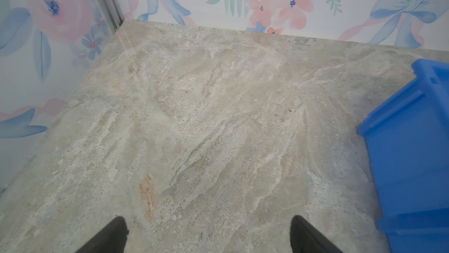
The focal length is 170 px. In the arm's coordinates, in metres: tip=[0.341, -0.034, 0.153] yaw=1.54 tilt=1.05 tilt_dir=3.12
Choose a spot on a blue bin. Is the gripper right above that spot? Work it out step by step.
Blue bin: pixel (407, 130)
Spot straight below the gripper: (207, 237)
Gap right in the picture ~ 0.247 m
Gap up in the picture ~ 0.102 m
Picture right, in the arm's axes = (cos(yaw), sin(yaw)) = (cos(1.54), sin(1.54)) = (0.031, 1.000)
Picture up, in the arm's axes = (-sin(yaw), cos(yaw)) = (-1.000, 0.031)
Move = gap right * picture right + gap up * picture up = 0.247 * (0.031, 1.000) + 0.102 * (-1.000, 0.031) = (-0.094, 0.250) m
New position = tip + move = (0.341, -0.034) + (-0.094, 0.250) = (0.247, 0.216) m
Distance to move = sqrt((-0.094)**2 + 0.250**2) = 0.267 m
Lined up (within 0.02 m)? 0.267 >= 0.02, so no
